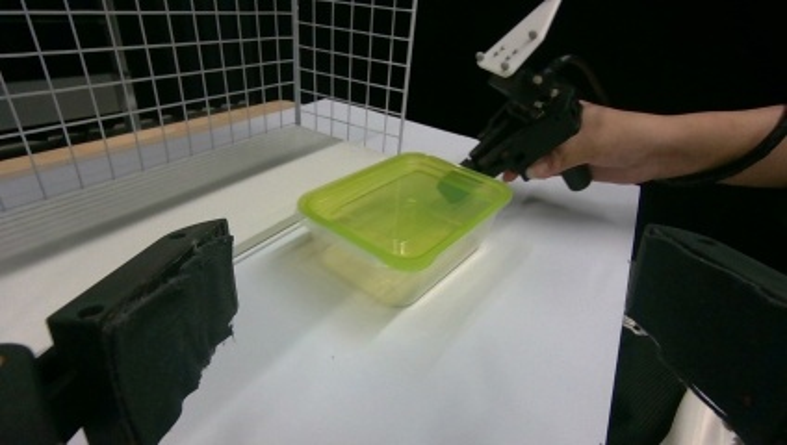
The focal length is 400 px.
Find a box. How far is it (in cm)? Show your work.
Position in the image: (403, 210)
Opposite edges: (326, 264), (495, 180)
Apparent size = √((495 - 326)² + (264 - 180)²) = 189 px
Physical size ≈ 15.5 cm
Distance from the camera = focal length · physical size / apparent size = 400 · 15.5 / 189 = 32.8 cm
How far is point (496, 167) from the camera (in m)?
0.358
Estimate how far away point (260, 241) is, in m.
0.310
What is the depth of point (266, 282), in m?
0.279
